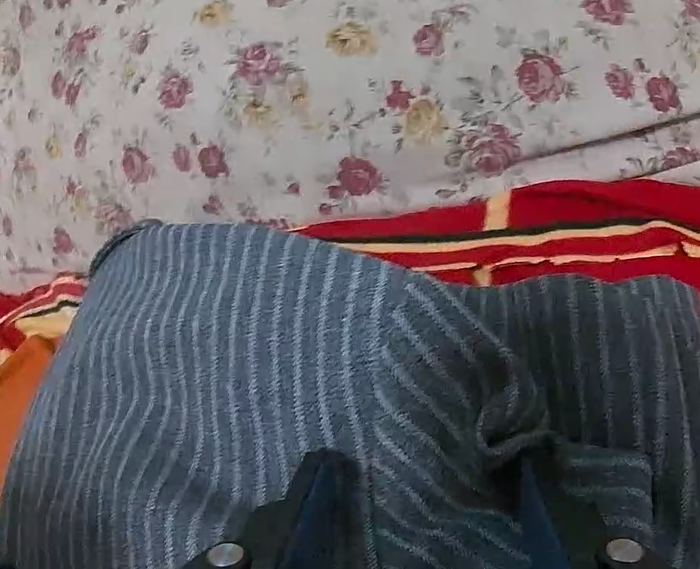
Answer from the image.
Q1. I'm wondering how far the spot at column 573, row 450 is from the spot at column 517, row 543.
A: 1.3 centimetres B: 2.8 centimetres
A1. B

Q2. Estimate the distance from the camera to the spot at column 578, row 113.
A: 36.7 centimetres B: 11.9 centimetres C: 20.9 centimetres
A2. C

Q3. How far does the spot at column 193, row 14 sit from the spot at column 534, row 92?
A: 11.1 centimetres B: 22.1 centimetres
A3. B

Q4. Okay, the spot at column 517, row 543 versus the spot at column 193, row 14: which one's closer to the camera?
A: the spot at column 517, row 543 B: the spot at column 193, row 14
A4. A

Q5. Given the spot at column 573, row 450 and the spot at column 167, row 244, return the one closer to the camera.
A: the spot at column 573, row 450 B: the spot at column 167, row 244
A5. A

